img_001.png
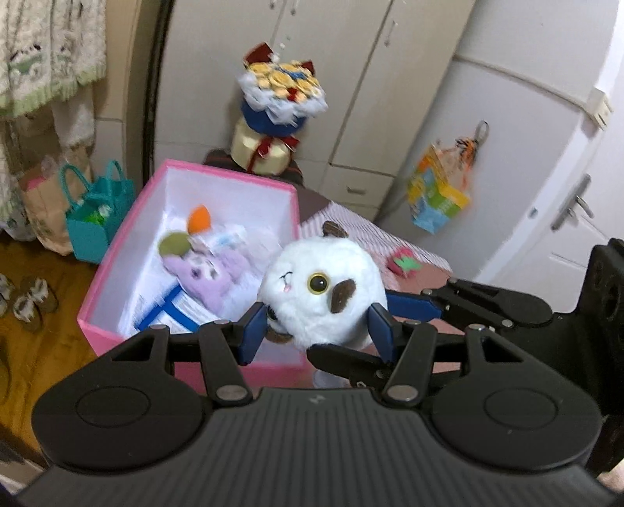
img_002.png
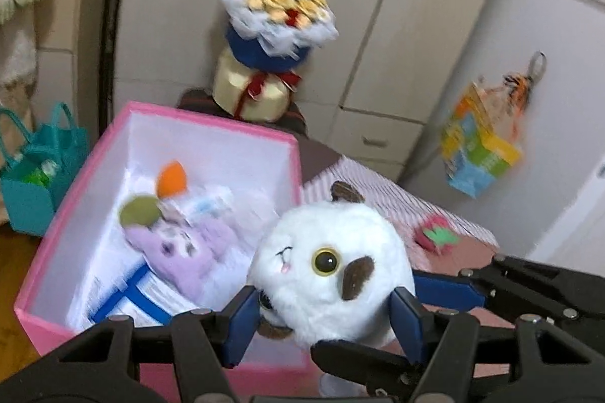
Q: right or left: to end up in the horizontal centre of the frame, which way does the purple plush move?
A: Right.
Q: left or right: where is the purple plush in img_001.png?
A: Left.
